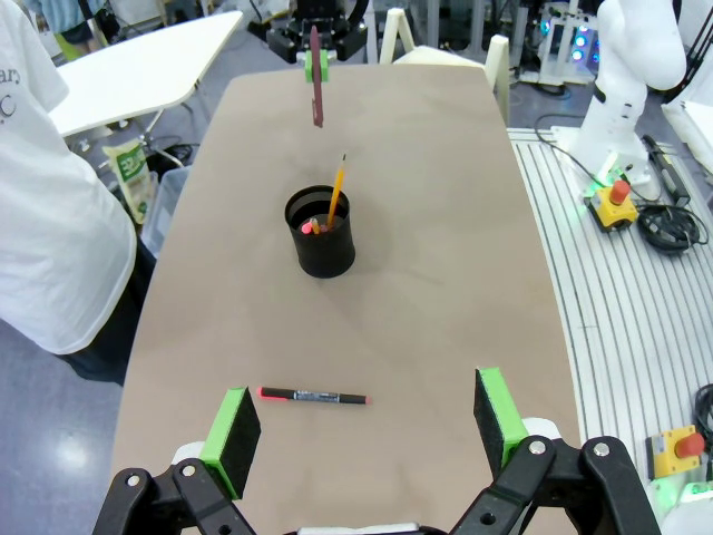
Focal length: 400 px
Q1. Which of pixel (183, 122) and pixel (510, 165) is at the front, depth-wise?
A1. pixel (510, 165)

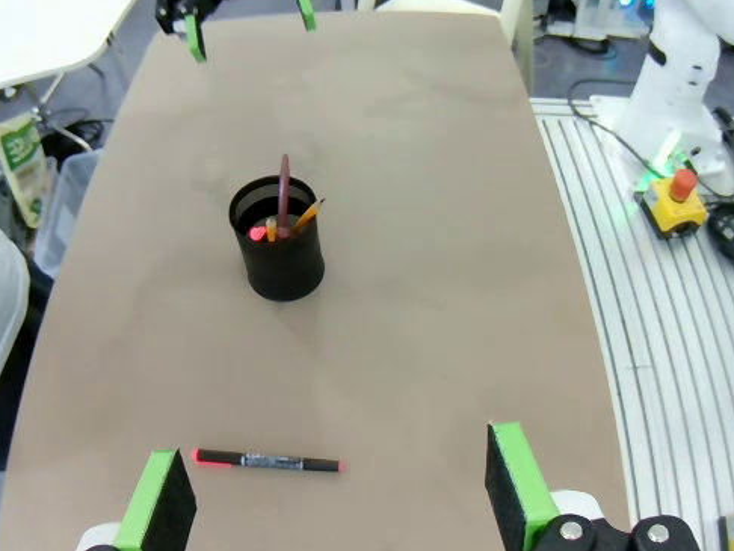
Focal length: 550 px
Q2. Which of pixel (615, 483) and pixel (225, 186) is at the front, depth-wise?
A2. pixel (615, 483)

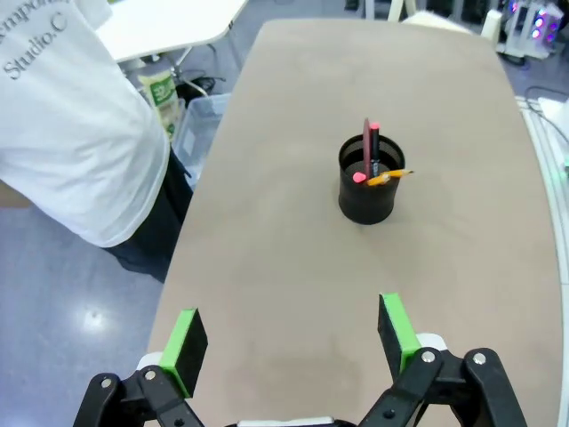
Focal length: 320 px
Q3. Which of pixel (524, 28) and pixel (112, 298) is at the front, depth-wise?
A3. pixel (112, 298)

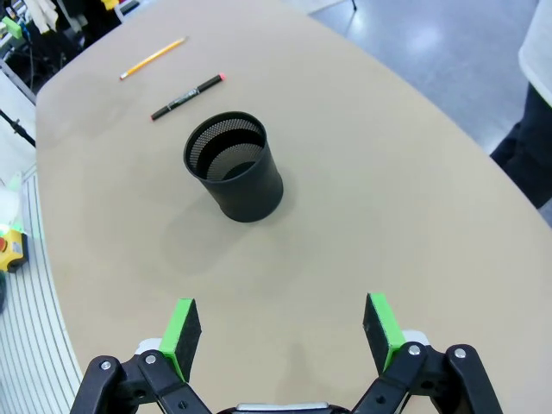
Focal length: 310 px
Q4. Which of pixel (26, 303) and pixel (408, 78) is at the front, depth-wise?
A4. pixel (26, 303)

